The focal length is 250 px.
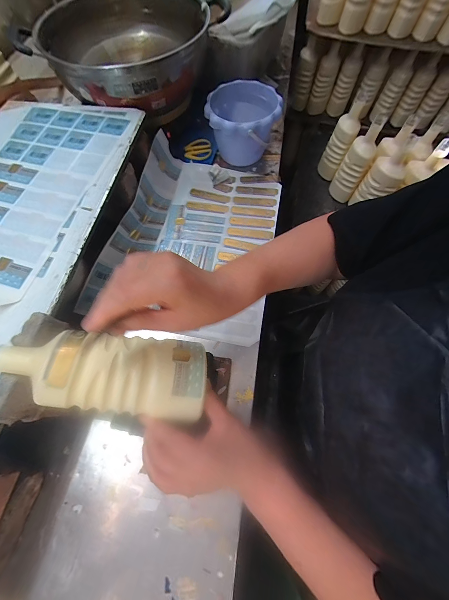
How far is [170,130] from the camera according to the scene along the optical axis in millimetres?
603

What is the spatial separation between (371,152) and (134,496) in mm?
1013

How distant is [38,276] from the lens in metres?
0.352

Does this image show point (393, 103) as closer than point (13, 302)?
No

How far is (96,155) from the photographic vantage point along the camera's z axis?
438mm

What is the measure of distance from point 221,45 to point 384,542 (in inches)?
35.75

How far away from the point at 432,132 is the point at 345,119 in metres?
0.239

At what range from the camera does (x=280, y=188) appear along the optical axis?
0.575 meters

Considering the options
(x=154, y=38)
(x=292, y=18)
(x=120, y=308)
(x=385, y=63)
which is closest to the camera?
(x=120, y=308)

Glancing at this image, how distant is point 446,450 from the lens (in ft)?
0.622

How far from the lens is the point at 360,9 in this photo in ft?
2.785

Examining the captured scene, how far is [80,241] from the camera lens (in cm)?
37.4

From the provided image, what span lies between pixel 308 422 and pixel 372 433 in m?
0.080

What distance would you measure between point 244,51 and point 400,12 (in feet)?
2.537

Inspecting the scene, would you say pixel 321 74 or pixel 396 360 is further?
pixel 321 74

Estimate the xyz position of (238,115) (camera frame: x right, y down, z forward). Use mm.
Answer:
(36, -463, 636)

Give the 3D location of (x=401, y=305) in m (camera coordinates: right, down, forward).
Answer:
(0.166, 0.005, 0.237)

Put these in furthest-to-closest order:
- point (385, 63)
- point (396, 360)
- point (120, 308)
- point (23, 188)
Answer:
point (385, 63)
point (23, 188)
point (396, 360)
point (120, 308)

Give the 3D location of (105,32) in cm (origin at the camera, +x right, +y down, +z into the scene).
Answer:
(-26.5, -59.4, 56.3)

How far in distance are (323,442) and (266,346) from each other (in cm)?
23.8

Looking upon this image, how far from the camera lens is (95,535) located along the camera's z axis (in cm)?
34.2

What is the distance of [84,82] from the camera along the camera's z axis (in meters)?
0.452

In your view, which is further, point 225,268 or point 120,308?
point 225,268
